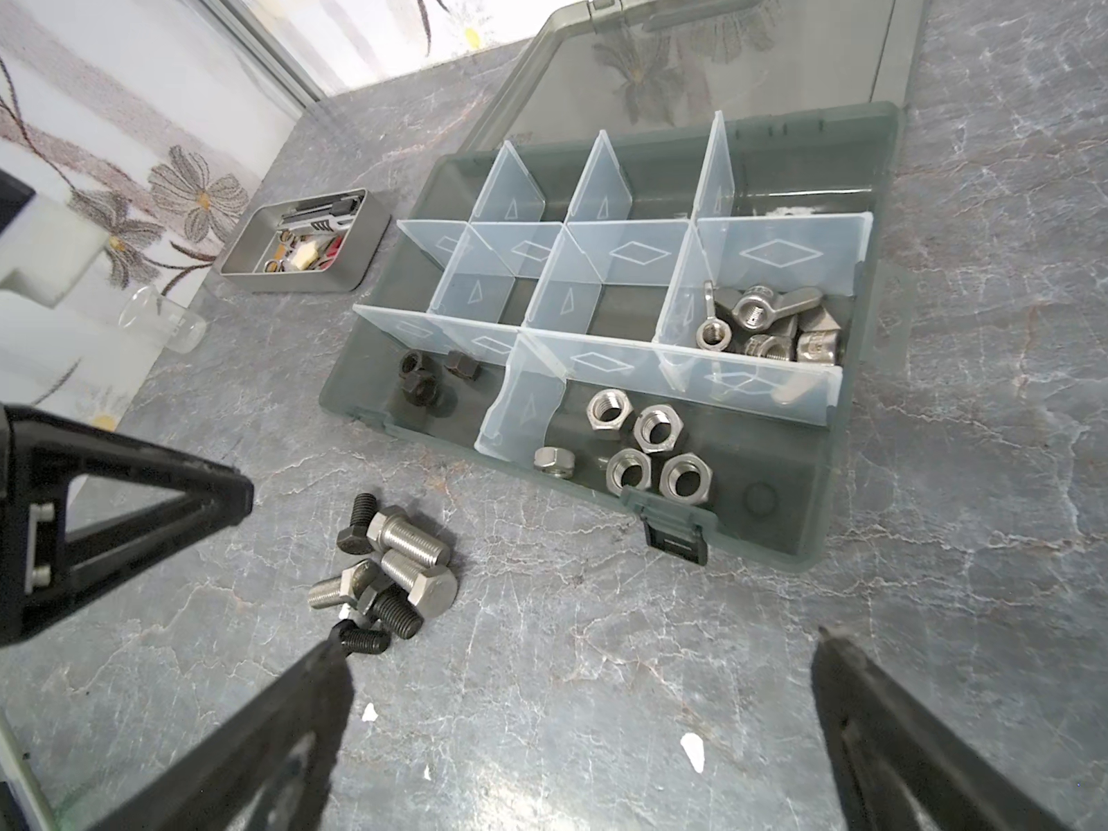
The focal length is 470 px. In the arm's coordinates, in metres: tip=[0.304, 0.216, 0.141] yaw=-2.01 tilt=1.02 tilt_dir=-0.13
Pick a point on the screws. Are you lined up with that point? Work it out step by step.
Screws: pixel (401, 560)
Spot straight below the gripper: (711, 673)
Offset right in the image ≈ -0.169 m
Offset up in the image ≈ 0.052 m
Image right, in the arm's axes = (cos(yaw), sin(yaw)) = (cos(-2.01), sin(-2.01)) = (-0.425, -0.905)
Image up, in the arm's axes = (-sin(yaw), cos(yaw)) = (0.905, -0.425)
Move = offset right · image right + offset up · image up = -0.169 · (-0.425, -0.905) + 0.052 · (0.905, -0.425) = (0.119, 0.131) m
Target = tip + move = (0.304, 0.216) + (0.119, 0.131) = (0.423, 0.347) m
Length of the move = √(0.119² + 0.131²) = 0.177 m
Lined up (within 0.02 m)? 0.177 ≥ 0.02, so no
